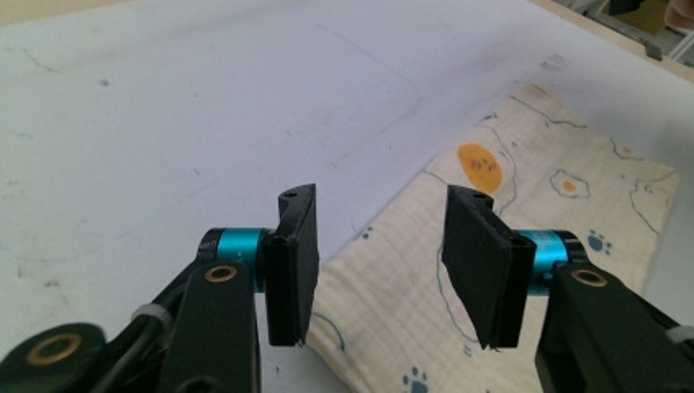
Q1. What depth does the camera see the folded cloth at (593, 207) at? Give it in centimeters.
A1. about 25.1 centimeters

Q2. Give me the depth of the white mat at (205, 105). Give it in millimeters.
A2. about 243 millimeters

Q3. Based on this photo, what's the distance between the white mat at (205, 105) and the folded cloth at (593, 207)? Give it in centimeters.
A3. about 28.2 centimeters

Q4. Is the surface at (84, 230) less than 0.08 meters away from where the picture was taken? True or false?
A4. false

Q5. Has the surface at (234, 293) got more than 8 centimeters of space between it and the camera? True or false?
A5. false

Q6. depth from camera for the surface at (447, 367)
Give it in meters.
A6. about 0.163 meters

